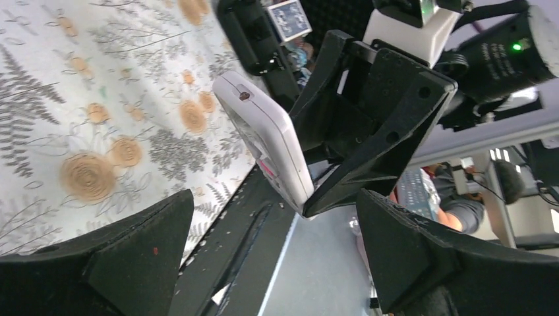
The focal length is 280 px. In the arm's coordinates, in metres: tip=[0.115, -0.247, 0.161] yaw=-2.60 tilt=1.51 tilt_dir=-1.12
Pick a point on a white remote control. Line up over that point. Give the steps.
White remote control: pixel (261, 118)
Going straight down, the gripper lands at: (107, 243)
Offset right in the image ≈ -0.035 m, after correcting for the viewing angle (in raw pixels, the point is right of the landing spot)
Offset up in the image ≈ 0.021 m
Image right, in the arm's axes = (cos(yaw), sin(yaw)) = (cos(-2.60), sin(-2.60)) = (-0.857, -0.516)
Image up, in the arm's axes = (-sin(yaw), cos(yaw)) = (0.516, -0.857)
Move = offset right · image right + offset up · image up = -0.035 · (-0.857, -0.516) + 0.021 · (0.516, -0.857) = (0.041, 0.000) m
Goal = tip + move = (0.115, -0.247) + (0.041, 0.000) = (0.156, -0.247) m
Length of the move = √(0.041² + 0.000²) = 0.041 m
Lined up to begin with (within 0.02 m)? 0.041 ≥ 0.02, so no
